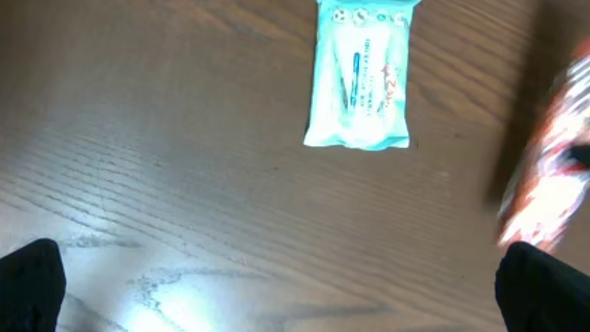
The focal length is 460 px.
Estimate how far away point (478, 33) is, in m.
0.404
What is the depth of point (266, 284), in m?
0.384
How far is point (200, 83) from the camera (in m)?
0.362
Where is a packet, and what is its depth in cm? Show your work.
Position in the image: (356, 118)
Endpoints: (316, 64), (406, 70)
Size in the image = sqrt((406 - 316)**2 + (70 - 64)**2) = 90 px
True size ~ 7.0 cm
Depth = focal length * true size / size in the image = 460 * 7.0 / 90 = 35.8 cm
